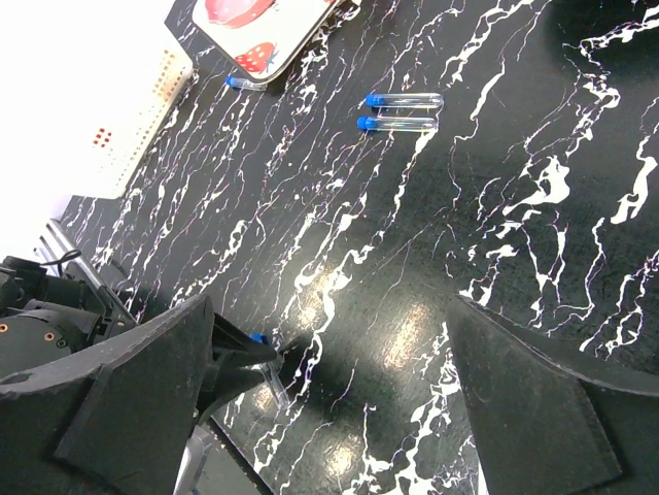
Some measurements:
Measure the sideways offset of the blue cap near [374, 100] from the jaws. Right by 46 mm.
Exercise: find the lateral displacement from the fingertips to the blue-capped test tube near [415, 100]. Right by 86 mm.
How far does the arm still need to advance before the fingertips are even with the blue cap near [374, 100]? 315 mm.
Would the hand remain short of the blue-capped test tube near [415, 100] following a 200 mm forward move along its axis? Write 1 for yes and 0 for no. 1
